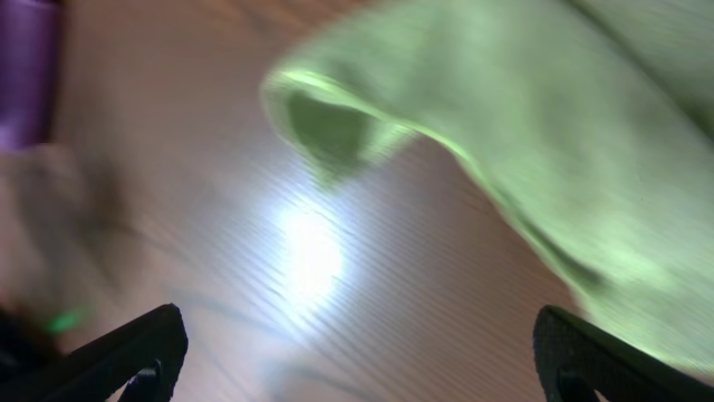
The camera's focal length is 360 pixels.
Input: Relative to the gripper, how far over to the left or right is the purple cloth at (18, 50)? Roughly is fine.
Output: Left by 24 cm
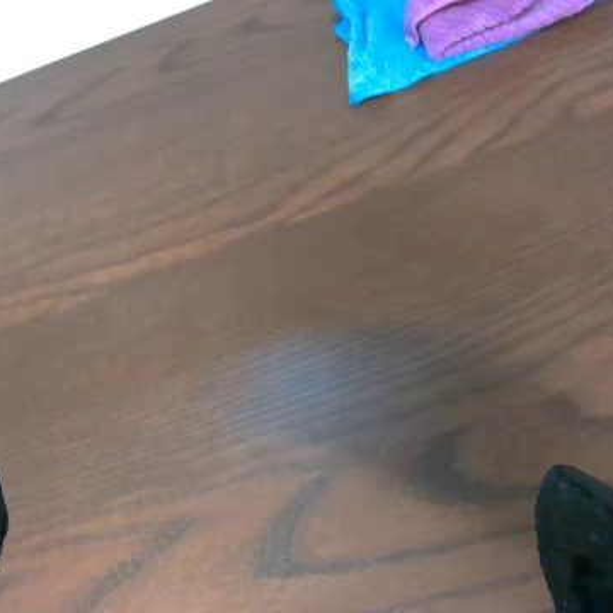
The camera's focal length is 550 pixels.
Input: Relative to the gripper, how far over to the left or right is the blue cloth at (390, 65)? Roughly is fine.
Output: Right by 10 cm
